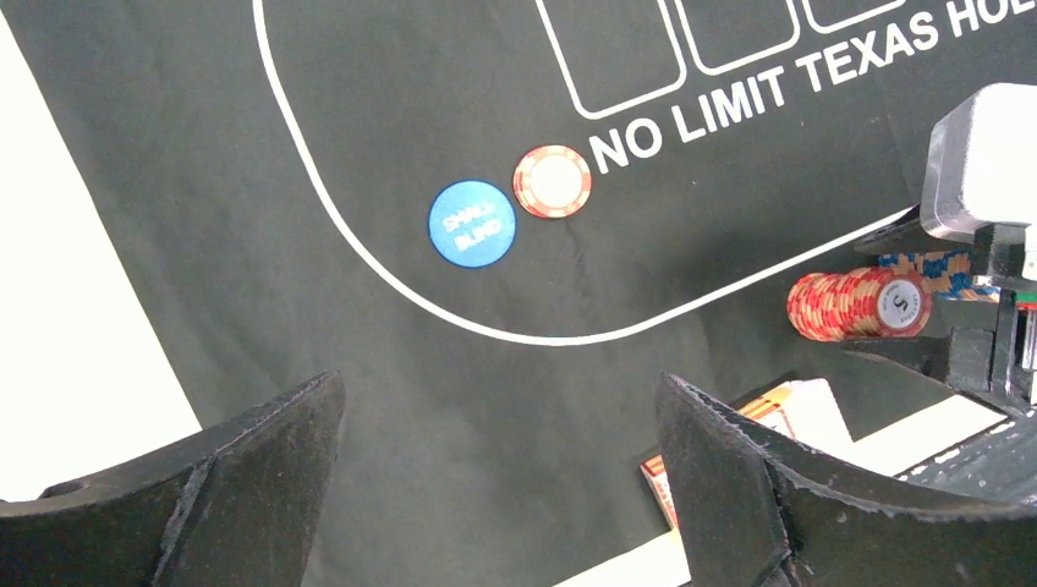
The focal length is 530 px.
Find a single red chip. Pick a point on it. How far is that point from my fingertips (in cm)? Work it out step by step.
Where the fingertips would meet: at (498, 384), depth ≈ 14.8 cm
Single red chip: at (552, 181), depth ≈ 29.5 cm
Forward = object depth − fingertip depth = 29.5 − 14.8 = 14.7 cm
Right of the fingertips ≈ 2.2 cm
Down from the fingertips ≈ -9.0 cm
Distance = √(forward² + right² + down²) = √(14.7² + 2.2² + (-9.0)²) = 17.4 cm
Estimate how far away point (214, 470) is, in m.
0.085
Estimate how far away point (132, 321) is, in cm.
27.9
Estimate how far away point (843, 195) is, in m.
0.331
